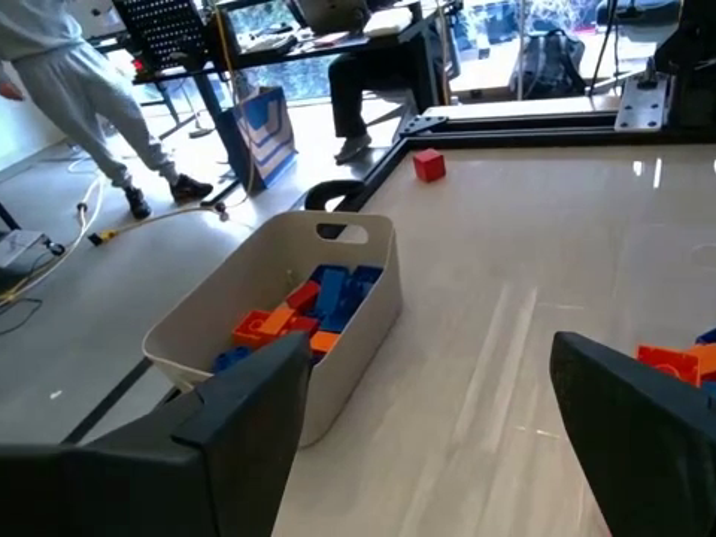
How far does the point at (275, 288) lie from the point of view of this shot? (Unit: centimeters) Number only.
47.8

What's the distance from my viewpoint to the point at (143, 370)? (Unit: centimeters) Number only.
185.7

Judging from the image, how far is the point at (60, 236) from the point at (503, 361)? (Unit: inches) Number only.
134.9

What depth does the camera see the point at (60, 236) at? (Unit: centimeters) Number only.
312.6

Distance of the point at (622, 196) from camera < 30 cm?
No

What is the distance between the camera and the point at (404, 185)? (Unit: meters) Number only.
0.636

